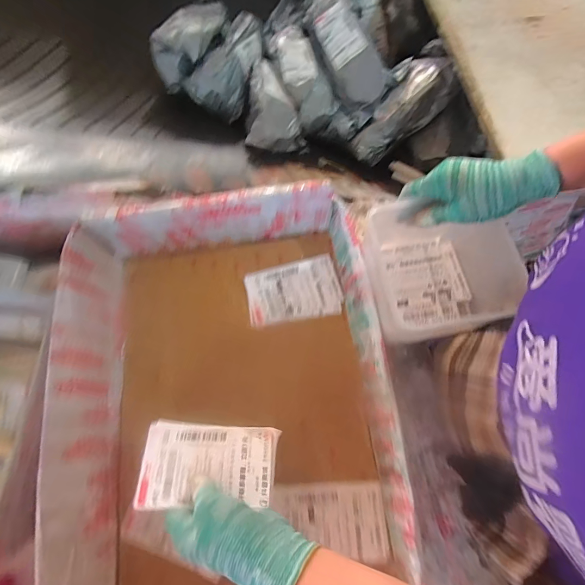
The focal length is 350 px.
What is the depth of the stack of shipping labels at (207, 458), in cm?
36.2
